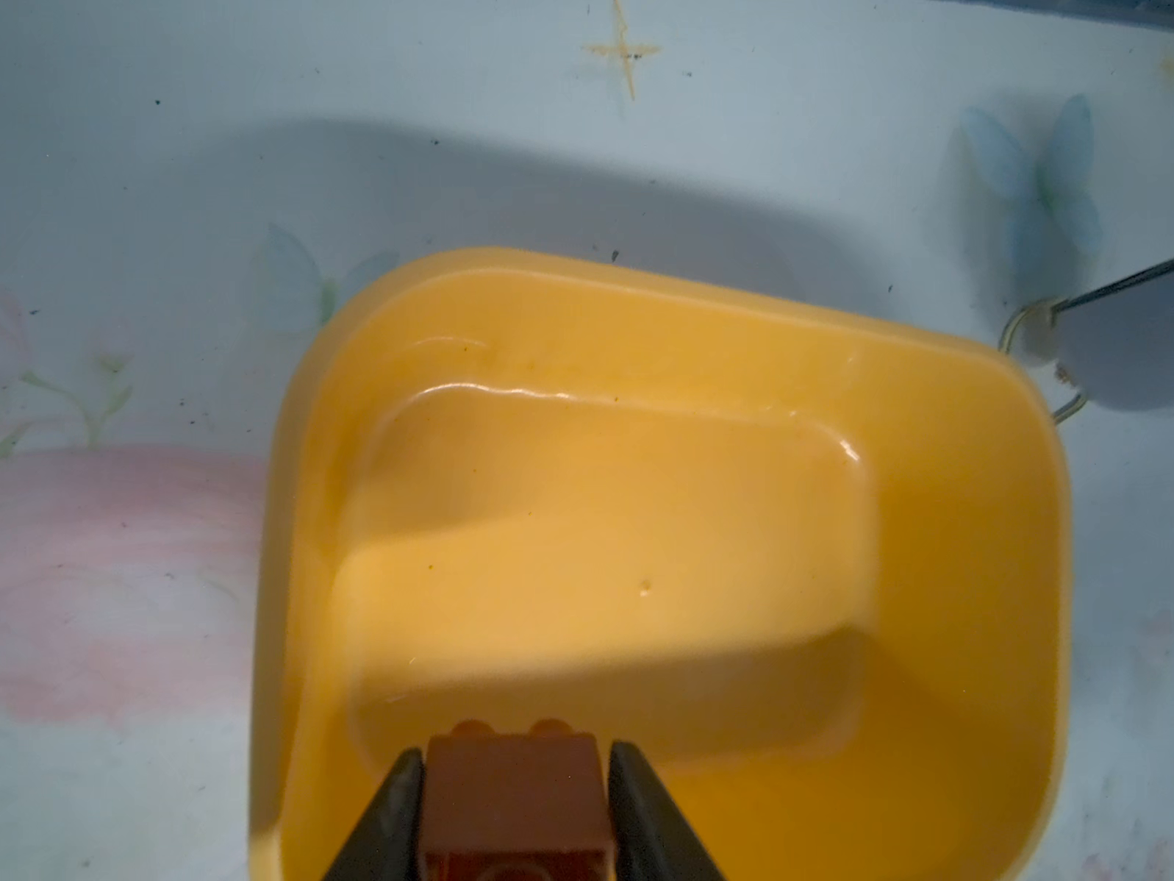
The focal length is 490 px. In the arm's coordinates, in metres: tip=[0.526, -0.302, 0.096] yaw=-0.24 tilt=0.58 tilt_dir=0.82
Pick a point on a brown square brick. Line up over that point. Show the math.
Brown square brick: at (516, 809)
Spot straight below the gripper: (519, 750)
Offset right in the image ≈ -0.005 m
Offset up in the image ≈ 0.000 m
Image right, in the arm's axes = (cos(yaw), sin(yaw)) = (cos(-0.24), sin(-0.24)) = (0.971, -0.238)
Image up, in the arm's axes = (-sin(yaw), cos(yaw)) = (0.238, 0.971)
Move = offset right × image right + offset up × image up = -0.005 × (0.971, -0.238) + 0.000 × (0.238, 0.971) = (-0.005, 0.001) m
New position = tip + move = (0.526, -0.302) + (-0.005, 0.001) = (0.521, -0.301) m
Distance to move = √((-0.005)² + 0.001²) = 0.005 m
Lined up before moving (within 0.02 m)? 0.005 < 0.02, so yes
